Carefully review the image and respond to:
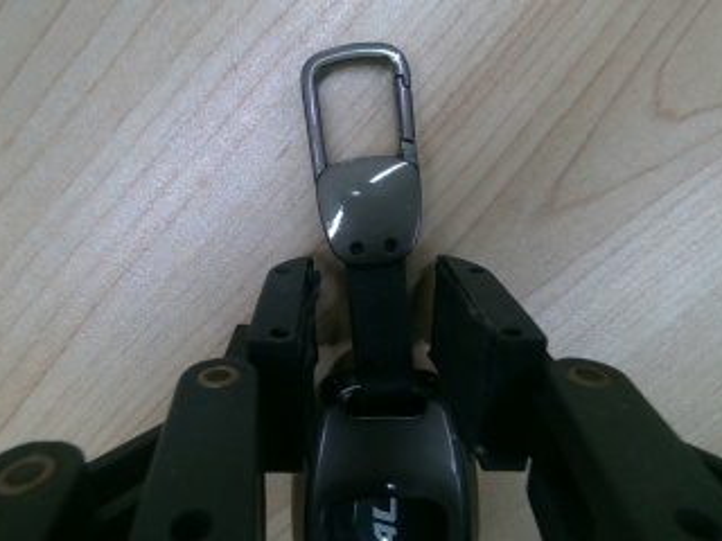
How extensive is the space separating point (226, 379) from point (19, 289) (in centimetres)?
7.5

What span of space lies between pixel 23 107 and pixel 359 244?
0.079 meters

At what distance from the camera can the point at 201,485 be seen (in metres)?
0.050

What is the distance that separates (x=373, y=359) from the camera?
3.50 inches

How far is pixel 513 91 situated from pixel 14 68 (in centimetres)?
10.4

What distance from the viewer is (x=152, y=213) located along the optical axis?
10.5 centimetres

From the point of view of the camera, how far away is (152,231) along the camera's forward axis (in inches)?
4.18

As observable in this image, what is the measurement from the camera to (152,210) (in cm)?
10.5

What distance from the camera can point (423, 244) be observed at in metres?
0.109

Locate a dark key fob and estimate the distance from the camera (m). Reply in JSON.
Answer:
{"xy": [386, 474], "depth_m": 0.084}

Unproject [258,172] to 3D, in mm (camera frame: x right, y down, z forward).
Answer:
(-22, -21, 104)

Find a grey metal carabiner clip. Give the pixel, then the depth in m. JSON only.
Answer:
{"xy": [359, 111], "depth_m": 0.102}

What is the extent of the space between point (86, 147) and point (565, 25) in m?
0.102

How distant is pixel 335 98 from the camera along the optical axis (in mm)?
101

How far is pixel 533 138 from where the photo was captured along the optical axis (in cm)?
10.5

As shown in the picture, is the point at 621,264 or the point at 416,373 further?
the point at 621,264

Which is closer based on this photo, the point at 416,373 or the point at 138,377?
the point at 416,373

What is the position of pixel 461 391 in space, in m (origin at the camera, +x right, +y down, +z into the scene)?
(0.016, 0.020, 0.082)
